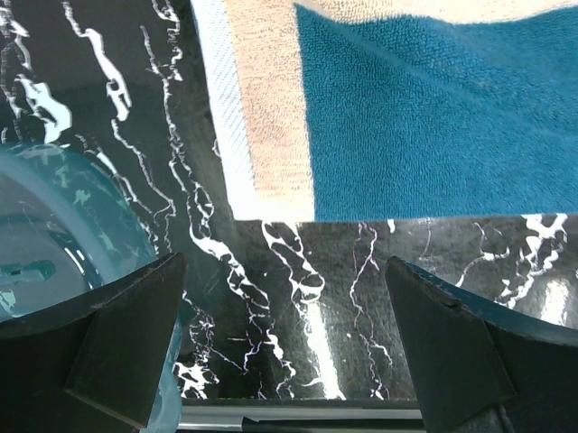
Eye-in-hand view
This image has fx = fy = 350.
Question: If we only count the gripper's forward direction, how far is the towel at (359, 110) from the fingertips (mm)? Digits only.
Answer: 87

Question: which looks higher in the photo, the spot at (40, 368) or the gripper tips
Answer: the gripper tips

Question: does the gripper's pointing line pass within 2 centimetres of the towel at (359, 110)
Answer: no

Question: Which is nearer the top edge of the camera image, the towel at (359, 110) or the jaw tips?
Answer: the towel at (359, 110)

